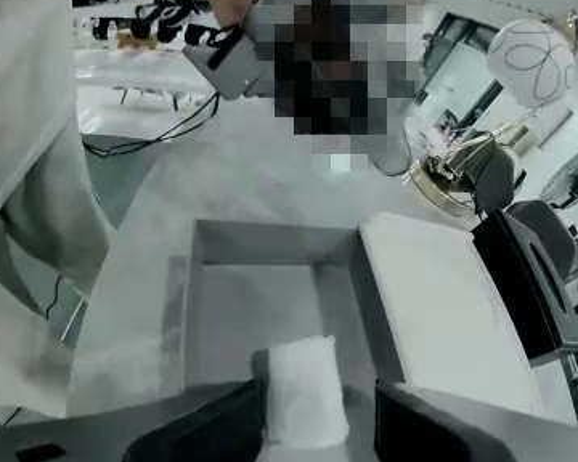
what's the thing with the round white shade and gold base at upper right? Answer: a table lamp
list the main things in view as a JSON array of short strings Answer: ["open grey box", "white folded cloth-like item", "white lid-like panel", "black box with a slot", "lamp with round white shade", "table", "black cables", "dark chairs", "black gripper fingers"]
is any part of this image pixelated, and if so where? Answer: Yes, there's a blocky pixelated patch at the top, right of centre.
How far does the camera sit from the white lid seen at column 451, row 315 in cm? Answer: In camera coordinates, the white lid seen at column 451, row 315 has a depth of 14.5 cm.
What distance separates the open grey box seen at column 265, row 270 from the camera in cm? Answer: The open grey box seen at column 265, row 270 appears at a camera distance of 20.4 cm.
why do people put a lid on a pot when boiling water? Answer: It traps heat and steam, so the water boils faster.
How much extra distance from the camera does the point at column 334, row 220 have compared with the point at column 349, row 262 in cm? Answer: In this image, the point at column 334, row 220 is behind the point at column 349, row 262 by roughly 6.5 cm.
